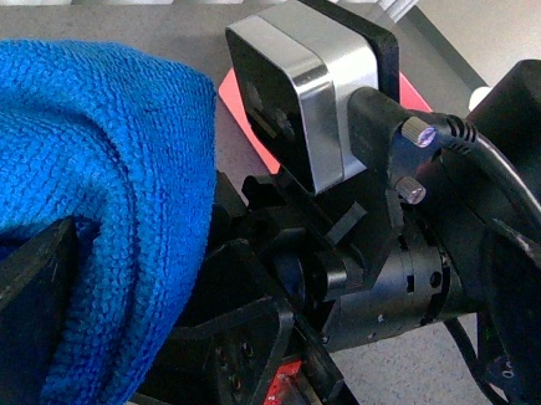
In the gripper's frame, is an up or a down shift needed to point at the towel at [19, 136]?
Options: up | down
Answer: up
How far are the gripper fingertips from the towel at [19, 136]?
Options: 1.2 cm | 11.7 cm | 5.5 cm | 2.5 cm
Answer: 5.5 cm
